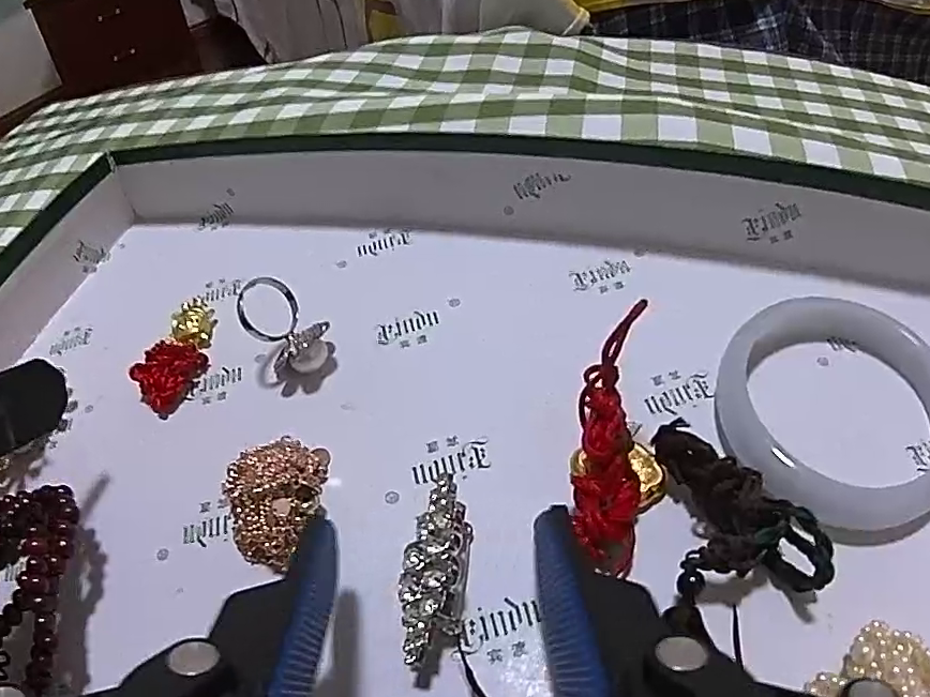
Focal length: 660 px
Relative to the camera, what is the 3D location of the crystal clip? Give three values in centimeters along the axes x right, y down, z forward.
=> 0.1, 4.1, 13.0
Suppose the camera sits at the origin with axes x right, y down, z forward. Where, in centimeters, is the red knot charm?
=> 3.6, 1.7, 13.1
